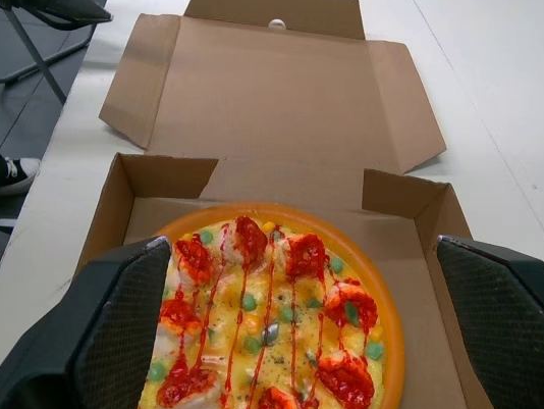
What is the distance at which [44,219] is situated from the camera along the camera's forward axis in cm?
27.9

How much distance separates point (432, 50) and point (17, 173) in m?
1.05

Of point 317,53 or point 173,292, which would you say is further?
point 317,53

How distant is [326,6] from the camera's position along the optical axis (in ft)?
1.55

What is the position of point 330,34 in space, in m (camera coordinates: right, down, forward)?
(0.072, -0.210, 0.491)

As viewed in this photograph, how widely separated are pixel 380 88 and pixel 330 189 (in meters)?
0.16

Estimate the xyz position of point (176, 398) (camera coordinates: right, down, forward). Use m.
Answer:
(-0.048, 0.097, 0.198)

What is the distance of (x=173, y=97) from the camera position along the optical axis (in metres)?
0.37

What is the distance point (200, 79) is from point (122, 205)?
0.18m

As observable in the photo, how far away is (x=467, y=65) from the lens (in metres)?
0.47

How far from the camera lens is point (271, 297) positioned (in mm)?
243

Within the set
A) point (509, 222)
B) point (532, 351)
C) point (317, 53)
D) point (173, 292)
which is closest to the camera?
point (532, 351)

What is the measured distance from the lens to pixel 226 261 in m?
0.25

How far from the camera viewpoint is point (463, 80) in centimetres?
45.1

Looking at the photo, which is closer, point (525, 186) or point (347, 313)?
point (347, 313)

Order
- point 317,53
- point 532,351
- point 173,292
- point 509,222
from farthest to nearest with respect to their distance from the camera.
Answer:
1. point 317,53
2. point 509,222
3. point 173,292
4. point 532,351

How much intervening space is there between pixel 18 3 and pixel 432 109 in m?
0.40

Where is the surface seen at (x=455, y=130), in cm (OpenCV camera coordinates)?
(18.4, -7.4, 39.6)

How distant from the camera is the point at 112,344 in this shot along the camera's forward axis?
0.217 feet

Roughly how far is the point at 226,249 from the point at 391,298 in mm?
109

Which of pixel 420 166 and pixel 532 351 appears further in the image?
pixel 420 166

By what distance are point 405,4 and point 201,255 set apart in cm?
50.2

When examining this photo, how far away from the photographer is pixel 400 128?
15.00 inches
